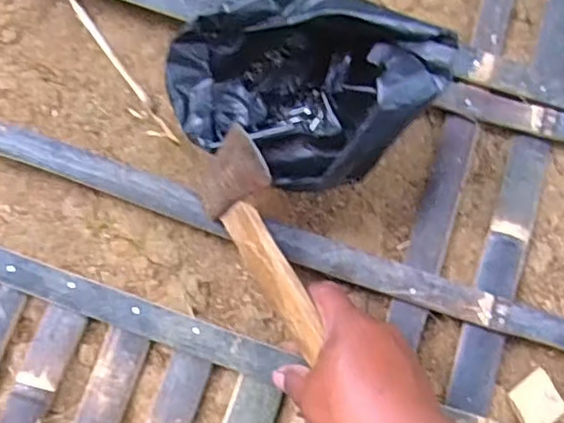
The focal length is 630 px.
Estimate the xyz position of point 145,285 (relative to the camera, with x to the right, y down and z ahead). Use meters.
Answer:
(-0.109, 0.059, 0.498)

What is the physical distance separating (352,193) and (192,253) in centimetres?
14.0

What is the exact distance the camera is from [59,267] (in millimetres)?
503

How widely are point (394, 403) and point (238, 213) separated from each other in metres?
0.169

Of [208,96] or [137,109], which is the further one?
[137,109]

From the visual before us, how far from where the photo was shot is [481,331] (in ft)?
1.557

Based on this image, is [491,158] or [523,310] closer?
[523,310]

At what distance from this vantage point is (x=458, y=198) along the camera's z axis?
51.0 cm

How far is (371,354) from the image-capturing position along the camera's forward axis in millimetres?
391

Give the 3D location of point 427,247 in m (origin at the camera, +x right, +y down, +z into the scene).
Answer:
(0.114, 0.028, 0.496)

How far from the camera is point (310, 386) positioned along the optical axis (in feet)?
1.310

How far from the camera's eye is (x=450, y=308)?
47.0 centimetres

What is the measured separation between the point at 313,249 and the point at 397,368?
0.412ft

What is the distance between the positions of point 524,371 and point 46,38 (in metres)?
0.492

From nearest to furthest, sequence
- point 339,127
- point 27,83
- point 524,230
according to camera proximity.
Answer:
point 339,127 → point 524,230 → point 27,83

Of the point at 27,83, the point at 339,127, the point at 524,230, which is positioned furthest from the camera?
the point at 27,83

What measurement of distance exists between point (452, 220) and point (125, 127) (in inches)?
11.14

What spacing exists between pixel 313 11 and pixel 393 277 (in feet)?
0.662

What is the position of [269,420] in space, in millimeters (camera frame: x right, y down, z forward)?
(-10, 155, 464)

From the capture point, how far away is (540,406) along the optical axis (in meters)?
0.475

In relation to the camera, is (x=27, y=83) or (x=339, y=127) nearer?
(x=339, y=127)

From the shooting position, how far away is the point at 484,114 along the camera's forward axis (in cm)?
51.3

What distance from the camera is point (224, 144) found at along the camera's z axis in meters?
0.432
